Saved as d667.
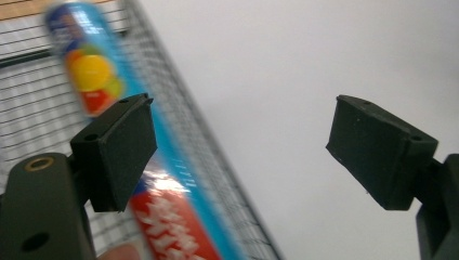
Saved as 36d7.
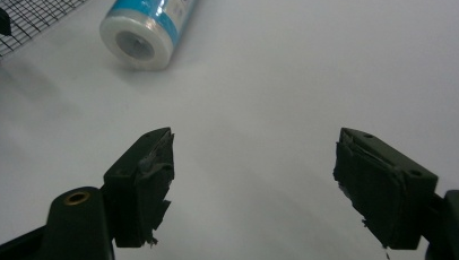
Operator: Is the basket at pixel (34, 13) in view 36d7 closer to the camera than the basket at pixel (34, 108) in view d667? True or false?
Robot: false
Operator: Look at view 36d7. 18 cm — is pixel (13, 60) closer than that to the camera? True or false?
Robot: false
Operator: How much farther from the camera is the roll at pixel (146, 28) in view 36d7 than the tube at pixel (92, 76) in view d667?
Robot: 3.5 cm
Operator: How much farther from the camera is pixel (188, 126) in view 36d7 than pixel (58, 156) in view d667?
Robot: 13.2 cm
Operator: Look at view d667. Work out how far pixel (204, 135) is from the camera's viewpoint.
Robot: approximately 24.3 cm
